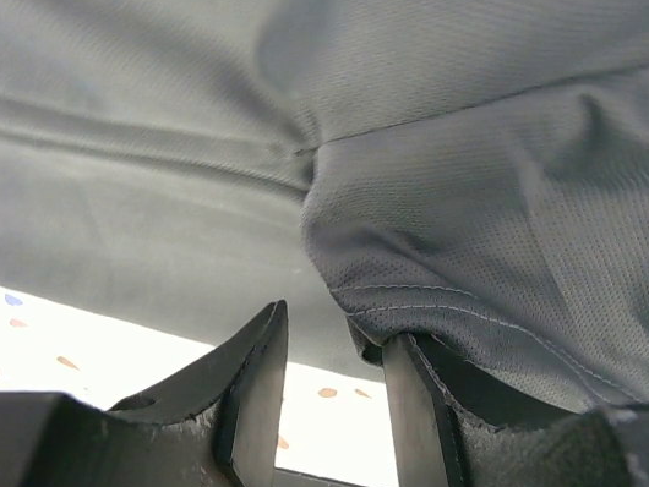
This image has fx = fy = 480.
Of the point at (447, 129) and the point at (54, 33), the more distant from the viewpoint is the point at (54, 33).
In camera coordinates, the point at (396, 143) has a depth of 12.9 cm.
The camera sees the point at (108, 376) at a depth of 30.6 cm.
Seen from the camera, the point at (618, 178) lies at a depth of 11.8 cm.
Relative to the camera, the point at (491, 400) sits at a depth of 7.3 cm.
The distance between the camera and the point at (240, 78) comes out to 13.1 cm.
